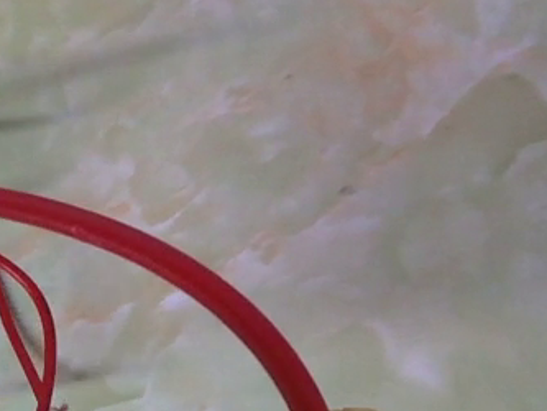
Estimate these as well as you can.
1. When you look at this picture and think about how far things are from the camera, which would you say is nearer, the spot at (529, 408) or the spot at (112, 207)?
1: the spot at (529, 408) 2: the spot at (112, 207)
1
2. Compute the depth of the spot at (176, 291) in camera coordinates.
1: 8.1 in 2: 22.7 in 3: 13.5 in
1
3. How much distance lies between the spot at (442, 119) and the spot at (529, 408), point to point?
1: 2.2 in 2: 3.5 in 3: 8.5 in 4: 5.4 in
2
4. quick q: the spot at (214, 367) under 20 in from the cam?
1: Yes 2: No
1
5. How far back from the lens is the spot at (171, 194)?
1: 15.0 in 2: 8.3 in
2
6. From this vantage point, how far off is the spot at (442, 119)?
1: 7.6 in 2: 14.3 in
1
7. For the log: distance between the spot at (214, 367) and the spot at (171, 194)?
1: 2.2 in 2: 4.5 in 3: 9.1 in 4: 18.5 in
1
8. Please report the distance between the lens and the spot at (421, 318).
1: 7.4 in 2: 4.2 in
1
